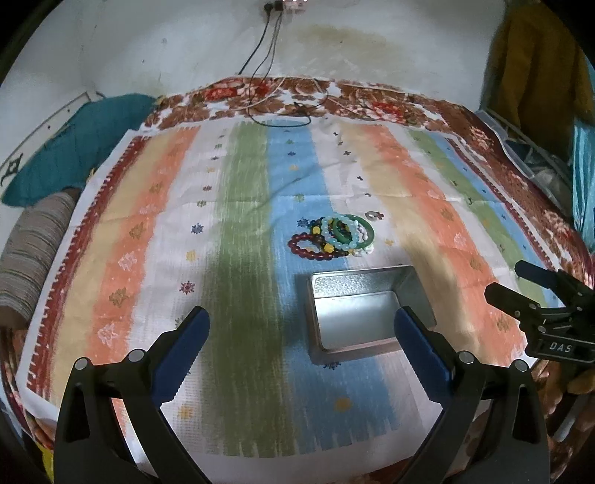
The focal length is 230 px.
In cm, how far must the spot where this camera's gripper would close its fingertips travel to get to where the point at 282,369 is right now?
15.8

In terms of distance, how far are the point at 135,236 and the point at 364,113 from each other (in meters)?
0.845

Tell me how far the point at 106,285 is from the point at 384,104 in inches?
42.20

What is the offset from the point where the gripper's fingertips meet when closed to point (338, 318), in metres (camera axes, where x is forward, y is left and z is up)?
(0.158, -0.049, -0.061)

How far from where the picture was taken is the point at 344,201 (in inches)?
17.11

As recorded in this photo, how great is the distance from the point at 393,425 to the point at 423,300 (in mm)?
160

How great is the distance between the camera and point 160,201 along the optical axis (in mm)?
405

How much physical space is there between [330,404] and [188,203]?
1.357ft

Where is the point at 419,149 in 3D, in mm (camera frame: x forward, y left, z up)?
(634, -389, 315)

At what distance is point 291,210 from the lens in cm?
41.2

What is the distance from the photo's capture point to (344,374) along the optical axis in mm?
241

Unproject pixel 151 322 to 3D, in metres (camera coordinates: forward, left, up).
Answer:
(0.254, 0.207, -0.106)

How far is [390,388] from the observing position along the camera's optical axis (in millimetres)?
226

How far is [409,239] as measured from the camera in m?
0.387

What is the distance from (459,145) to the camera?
750 millimetres

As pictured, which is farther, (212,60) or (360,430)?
(212,60)

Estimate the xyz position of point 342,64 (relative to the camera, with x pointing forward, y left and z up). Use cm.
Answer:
(76.5, -18.0, 80.0)

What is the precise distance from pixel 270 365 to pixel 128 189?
510 mm

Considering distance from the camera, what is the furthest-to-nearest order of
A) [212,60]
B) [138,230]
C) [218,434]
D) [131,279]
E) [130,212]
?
[212,60] → [130,212] → [138,230] → [131,279] → [218,434]

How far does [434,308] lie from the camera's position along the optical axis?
300 mm

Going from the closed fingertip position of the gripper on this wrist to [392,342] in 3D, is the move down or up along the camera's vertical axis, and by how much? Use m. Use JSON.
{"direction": "down", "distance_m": 0.071}

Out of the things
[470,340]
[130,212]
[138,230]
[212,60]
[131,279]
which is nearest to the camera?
[470,340]

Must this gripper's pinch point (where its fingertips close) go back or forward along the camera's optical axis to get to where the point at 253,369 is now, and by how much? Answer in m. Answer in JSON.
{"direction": "forward", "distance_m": 0.106}

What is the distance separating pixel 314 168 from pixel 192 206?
0.914ft

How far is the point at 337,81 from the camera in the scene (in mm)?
806

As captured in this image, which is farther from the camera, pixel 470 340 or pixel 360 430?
pixel 470 340
